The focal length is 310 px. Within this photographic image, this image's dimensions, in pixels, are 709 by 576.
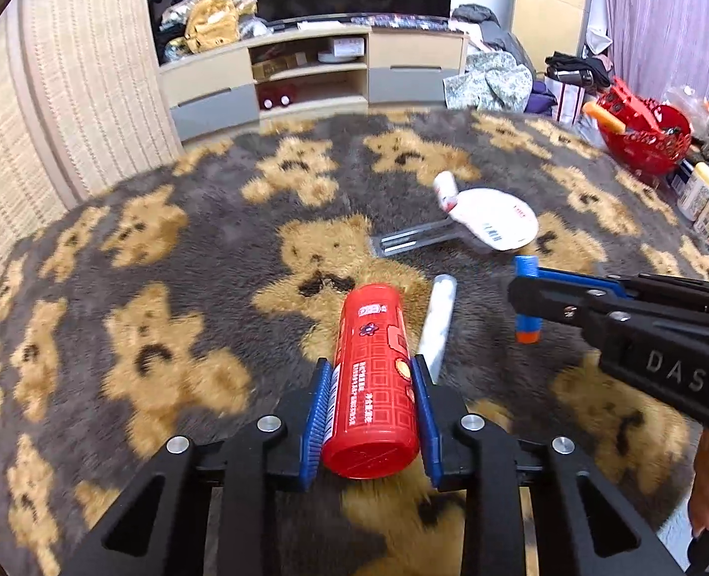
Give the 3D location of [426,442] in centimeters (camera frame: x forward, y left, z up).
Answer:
(7.8, -2.0, -4.4)

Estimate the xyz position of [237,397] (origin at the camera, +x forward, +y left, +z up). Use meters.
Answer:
(0.154, 0.065, -0.060)

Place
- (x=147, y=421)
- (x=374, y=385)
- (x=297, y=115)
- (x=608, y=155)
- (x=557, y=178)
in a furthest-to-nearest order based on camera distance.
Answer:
(x=297, y=115), (x=608, y=155), (x=557, y=178), (x=147, y=421), (x=374, y=385)

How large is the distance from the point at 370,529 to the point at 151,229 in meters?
0.301

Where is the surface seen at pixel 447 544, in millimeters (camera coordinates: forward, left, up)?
(103, -42, -122)

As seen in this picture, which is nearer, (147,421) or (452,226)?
(147,421)

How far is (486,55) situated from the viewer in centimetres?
115.5

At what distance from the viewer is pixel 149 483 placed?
0.051m

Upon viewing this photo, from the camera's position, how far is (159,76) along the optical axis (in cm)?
62.2

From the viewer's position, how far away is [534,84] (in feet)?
3.586

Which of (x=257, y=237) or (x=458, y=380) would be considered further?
(x=257, y=237)

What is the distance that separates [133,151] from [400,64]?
1151 millimetres

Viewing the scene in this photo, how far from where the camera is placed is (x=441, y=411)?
3.27 inches

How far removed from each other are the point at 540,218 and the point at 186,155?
0.424 m

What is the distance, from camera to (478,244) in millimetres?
217

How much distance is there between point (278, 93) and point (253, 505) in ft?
5.077

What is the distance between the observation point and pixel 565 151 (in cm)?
33.3

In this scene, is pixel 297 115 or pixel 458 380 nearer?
pixel 458 380

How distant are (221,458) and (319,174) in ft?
0.863

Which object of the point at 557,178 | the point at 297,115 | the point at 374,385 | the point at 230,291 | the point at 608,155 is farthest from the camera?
the point at 297,115

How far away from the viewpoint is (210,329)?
0.594 feet

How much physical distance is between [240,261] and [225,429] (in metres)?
0.121

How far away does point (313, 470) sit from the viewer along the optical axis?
7.1 cm
